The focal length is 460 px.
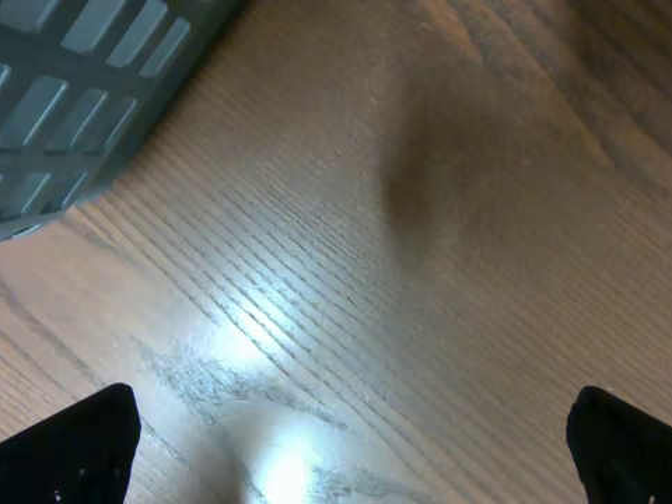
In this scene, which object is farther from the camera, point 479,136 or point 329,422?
point 329,422

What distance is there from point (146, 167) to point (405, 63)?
13.9 cm

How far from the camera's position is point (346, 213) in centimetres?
22.5

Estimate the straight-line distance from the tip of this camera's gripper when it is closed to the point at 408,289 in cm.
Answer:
13.7

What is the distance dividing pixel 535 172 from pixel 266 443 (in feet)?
0.646

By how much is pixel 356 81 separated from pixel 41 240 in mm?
187

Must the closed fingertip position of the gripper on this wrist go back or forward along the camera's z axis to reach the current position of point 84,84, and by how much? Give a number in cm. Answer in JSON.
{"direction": "forward", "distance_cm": 5.2}

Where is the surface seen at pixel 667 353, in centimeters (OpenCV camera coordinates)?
(16.2, 5.0, 21.5)

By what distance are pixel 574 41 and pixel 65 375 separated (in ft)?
1.029

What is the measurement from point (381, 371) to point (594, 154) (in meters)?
0.147

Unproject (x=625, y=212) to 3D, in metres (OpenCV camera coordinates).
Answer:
(0.136, -0.019, 0.209)

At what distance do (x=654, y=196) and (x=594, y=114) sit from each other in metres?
0.048

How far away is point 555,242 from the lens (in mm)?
215

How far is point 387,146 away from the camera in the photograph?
21.9cm

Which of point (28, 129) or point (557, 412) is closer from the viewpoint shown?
point (28, 129)

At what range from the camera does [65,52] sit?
0.128 m

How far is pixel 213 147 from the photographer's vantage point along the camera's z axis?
22.9 centimetres

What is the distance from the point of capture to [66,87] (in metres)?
0.139

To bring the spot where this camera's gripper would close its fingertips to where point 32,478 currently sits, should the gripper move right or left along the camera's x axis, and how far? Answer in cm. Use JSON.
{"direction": "left", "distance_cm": 4.9}

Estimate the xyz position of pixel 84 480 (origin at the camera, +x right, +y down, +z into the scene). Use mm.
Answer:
(-46, 42, 84)

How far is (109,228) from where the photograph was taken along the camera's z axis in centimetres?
24.2

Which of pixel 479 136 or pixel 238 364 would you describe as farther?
pixel 238 364

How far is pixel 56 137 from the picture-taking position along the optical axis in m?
0.155

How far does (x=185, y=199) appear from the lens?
0.235 m

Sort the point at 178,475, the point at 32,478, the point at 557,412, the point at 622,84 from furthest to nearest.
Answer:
1. the point at 178,475
2. the point at 557,412
3. the point at 622,84
4. the point at 32,478

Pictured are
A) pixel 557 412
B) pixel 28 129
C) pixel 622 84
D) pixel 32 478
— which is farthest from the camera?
pixel 557 412

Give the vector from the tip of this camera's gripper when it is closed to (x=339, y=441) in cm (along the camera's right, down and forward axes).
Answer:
(0.0, 6.7, 14.7)
